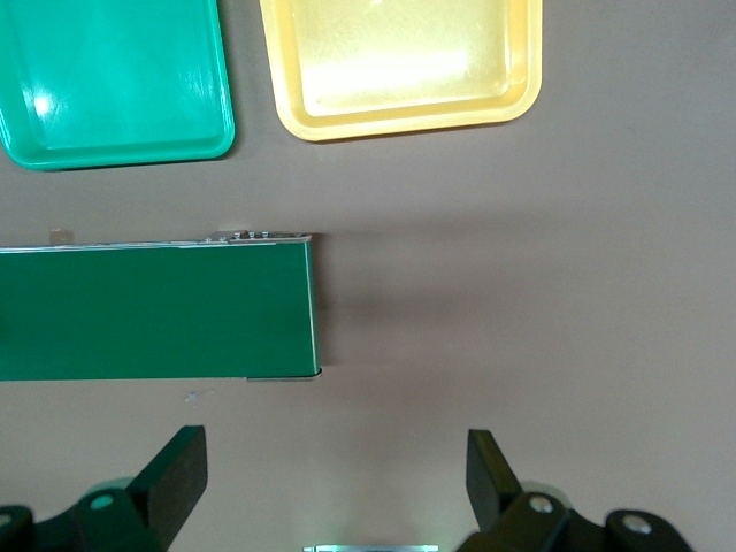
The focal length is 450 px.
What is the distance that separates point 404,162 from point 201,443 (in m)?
0.395

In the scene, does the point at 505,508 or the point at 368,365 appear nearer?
the point at 505,508

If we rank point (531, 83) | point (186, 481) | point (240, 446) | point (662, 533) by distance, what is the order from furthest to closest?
point (240, 446), point (531, 83), point (186, 481), point (662, 533)

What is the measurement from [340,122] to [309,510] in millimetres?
520

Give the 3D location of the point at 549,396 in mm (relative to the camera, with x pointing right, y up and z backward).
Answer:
(225, -150, -561)

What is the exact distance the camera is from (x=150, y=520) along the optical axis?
112mm

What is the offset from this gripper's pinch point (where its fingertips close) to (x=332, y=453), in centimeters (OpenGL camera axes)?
(-4.0, -17.7, -43.4)

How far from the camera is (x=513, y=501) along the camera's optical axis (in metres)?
0.109

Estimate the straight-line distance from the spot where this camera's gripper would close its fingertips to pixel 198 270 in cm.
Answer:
34.6

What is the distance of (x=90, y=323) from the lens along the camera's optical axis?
18.78 inches

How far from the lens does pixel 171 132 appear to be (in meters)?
0.484

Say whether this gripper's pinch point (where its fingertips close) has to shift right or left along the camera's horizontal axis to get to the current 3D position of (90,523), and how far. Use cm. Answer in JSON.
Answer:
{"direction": "left", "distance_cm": 5.2}

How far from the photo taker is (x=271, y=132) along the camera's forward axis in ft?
1.584

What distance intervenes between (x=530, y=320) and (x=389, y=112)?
0.291m

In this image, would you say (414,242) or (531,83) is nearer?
(531,83)

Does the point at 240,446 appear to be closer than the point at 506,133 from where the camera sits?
No

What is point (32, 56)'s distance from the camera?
46.7 centimetres

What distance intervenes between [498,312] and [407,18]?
334mm

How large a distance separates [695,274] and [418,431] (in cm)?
38.2

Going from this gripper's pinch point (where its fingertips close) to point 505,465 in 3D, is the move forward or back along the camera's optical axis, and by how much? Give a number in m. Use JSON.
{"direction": "back", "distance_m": 0.039}

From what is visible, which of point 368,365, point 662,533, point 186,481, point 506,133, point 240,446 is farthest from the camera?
point 240,446

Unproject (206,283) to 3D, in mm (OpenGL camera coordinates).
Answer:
(-171, -6, -463)

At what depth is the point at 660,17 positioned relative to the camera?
17.20 inches

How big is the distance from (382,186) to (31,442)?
23.41 inches

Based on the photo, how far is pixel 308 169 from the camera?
1.615 ft

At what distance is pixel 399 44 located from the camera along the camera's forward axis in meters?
0.451

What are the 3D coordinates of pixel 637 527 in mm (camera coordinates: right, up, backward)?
(57, -53, -94)
